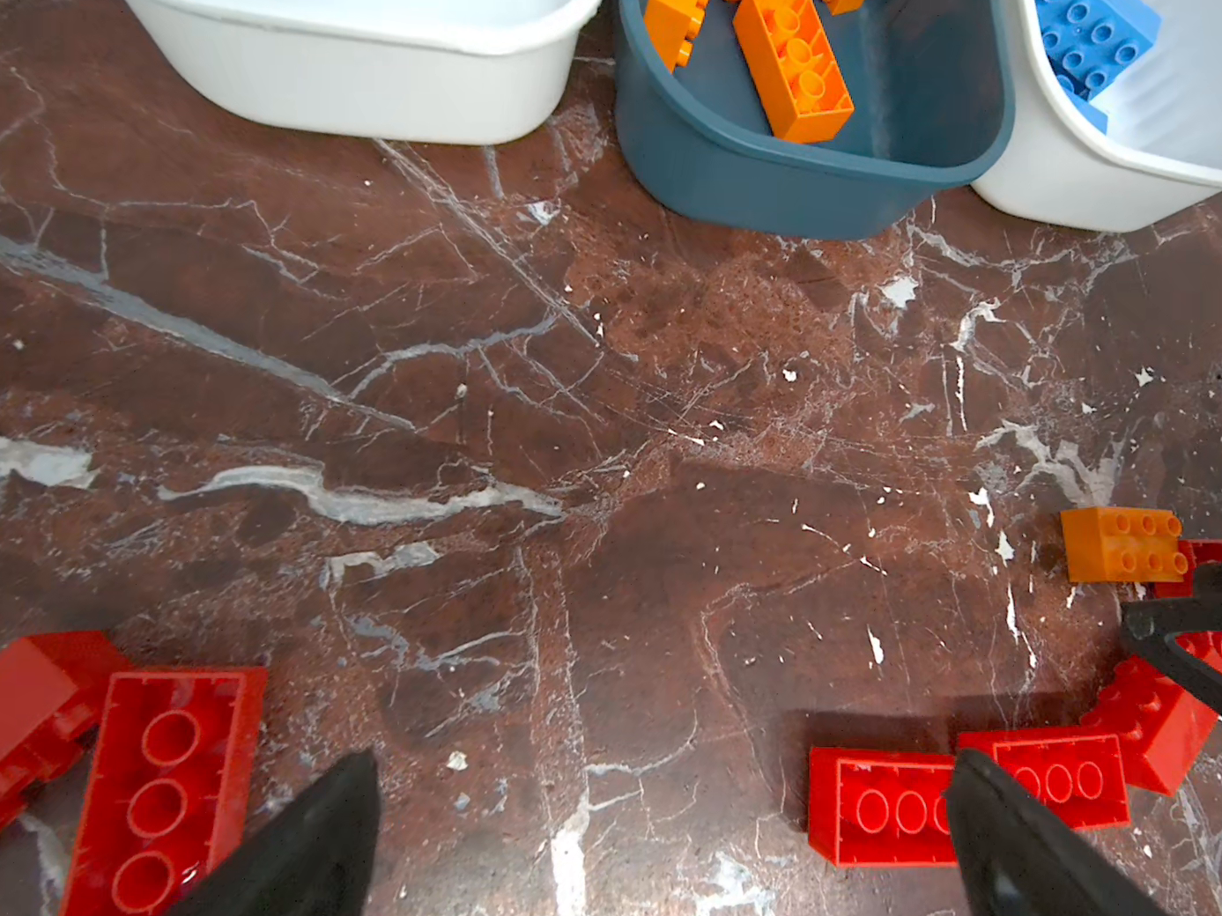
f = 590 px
From where the camera sits, is the white tub at column 344, row 29 farther or closer than the small orange brick at column 1119, row 543?
a: closer
b: farther
a
Horizontally in the photo, is the path from the small orange brick at column 1119, row 543 to the red lego at column 180, row 720 to the right or to the left?
a: right
b: left
b
Horizontal direction for moving the small orange brick at column 1119, row 543 to the white tub at column 344, row 29? (left/right)
a: right
b: left
b
Which way does the red lego at column 180, row 720 have to go in the picture to reach the small orange brick at column 1119, row 543? Up or down?
a: down
b: up
b
Okay, so there's the small orange brick at column 1119, row 543. Is the red lego at column 180, row 720 closer to the camera than that, or farther?
a: farther
b: closer
b
